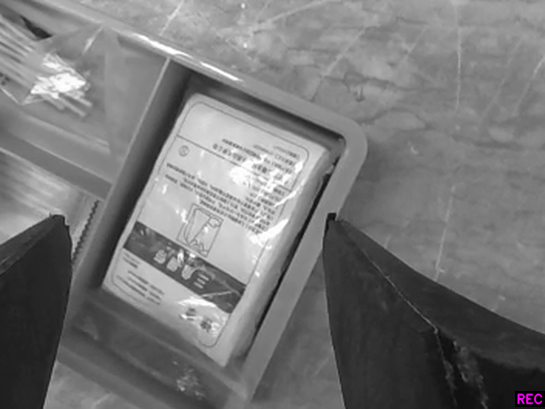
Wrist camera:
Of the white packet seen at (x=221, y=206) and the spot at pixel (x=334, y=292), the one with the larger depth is the white packet seen at (x=221, y=206).
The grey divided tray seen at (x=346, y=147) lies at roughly 23.7 centimeters from the camera.
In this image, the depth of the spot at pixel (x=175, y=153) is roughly 25.5 centimeters.
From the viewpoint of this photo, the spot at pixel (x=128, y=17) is 27.8 centimeters away.
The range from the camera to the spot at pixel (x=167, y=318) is 25.0 centimeters.
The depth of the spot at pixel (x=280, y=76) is 27.2 centimeters.
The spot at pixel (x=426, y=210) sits 27.0 centimeters from the camera.
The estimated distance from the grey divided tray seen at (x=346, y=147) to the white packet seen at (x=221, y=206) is 5.5 centimeters.
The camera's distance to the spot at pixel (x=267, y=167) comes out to 24.1 centimeters.
